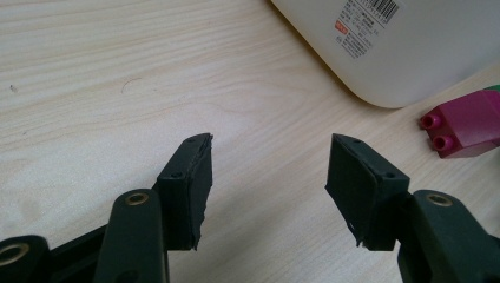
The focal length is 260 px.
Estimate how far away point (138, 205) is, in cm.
6.4
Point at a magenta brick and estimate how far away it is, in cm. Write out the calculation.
Location: (460, 124)
Edges: (456, 99), (477, 155)
Span in pixels = √((477 − 456)² + (155 − 99)²) = 60 px
Physical span ≈ 3.7 cm
Distance = focal length × physical span / span in pixels = 260 × 3.7 / 60 = 16.0 cm
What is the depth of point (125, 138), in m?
0.130
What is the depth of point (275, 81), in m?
0.167
